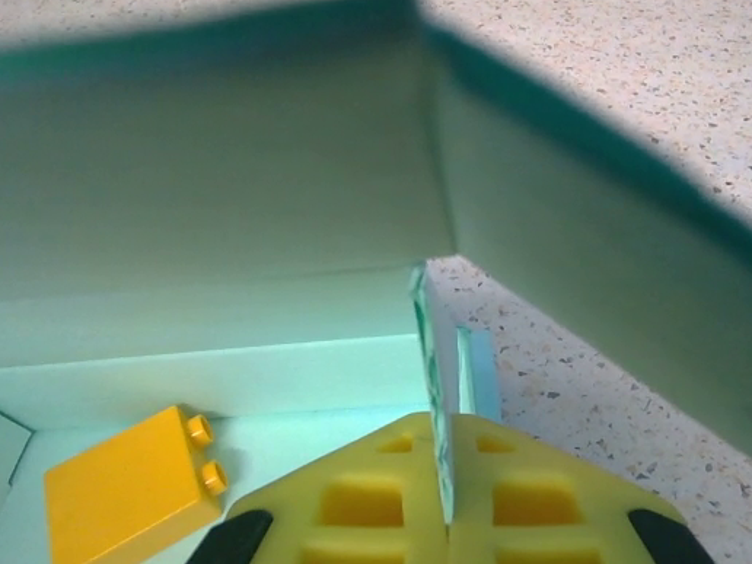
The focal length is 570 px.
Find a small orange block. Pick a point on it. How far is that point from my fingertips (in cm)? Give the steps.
Where the fingertips would meet: pixel (447, 449), depth ≈ 9.3 cm
Small orange block: pixel (137, 493), depth ≈ 15.4 cm
Ahead = object depth − fingertip depth = 15.4 − 9.3 = 6.1 cm
Right of the fingertips ≈ -8.4 cm
Down from the fingertips ≈ 3.5 cm
Distance = √(ahead² + right² + down²) = √(6.1² + (-8.4)² + 3.5²) = 11.0 cm
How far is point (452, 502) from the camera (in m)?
0.06
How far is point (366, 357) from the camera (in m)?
0.15
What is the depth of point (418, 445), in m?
0.08
